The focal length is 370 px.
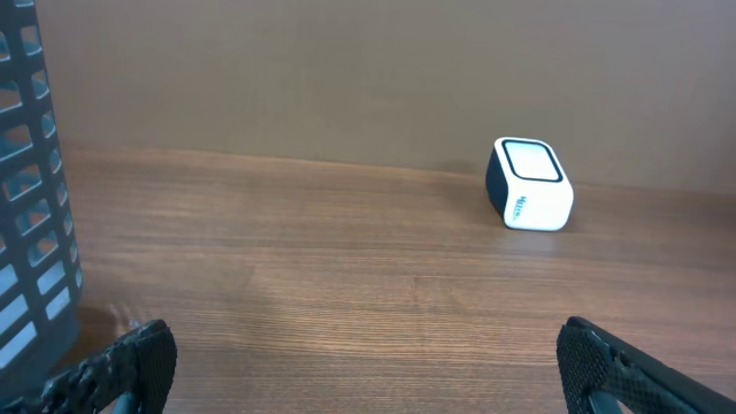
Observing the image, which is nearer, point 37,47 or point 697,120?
point 37,47

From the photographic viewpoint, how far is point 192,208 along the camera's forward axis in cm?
45.7

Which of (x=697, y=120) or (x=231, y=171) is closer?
(x=231, y=171)

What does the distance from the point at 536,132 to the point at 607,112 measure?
0.116 metres

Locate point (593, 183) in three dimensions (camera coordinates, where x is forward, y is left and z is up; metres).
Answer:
(0.666, -0.403, 0.044)

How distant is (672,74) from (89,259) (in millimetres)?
815

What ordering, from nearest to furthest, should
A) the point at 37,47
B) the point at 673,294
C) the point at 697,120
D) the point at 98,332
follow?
the point at 37,47, the point at 98,332, the point at 673,294, the point at 697,120

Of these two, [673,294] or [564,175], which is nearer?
[673,294]

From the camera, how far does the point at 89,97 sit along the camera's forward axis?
0.555m

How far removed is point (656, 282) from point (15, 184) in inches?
22.78

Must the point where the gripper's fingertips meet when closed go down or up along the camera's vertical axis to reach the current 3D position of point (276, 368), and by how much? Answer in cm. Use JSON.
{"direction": "down", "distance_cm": 8.7}

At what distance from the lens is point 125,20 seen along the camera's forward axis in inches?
19.89

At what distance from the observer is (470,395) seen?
279 mm

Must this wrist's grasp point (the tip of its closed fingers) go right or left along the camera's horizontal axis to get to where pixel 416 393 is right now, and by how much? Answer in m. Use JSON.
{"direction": "right", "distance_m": 0.036}

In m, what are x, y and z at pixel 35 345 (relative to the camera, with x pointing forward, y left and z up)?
(0.231, 0.209, -0.086)

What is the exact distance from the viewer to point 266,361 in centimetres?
28.6

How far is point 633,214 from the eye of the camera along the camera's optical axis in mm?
576

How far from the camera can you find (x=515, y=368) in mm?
304

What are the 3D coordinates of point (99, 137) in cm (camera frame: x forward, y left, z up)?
(58.7, 42.9, 11.2)

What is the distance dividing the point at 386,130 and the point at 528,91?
22.8cm

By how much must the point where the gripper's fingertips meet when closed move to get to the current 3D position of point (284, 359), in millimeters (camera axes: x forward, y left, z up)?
(194, 65, -84)

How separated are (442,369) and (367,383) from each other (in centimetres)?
6.2

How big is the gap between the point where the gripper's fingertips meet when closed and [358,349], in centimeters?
22.6

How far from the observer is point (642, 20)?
0.531 m

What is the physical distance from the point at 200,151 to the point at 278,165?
133 mm

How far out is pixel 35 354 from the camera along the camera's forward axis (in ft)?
0.765

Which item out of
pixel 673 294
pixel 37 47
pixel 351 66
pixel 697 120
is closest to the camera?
pixel 37 47
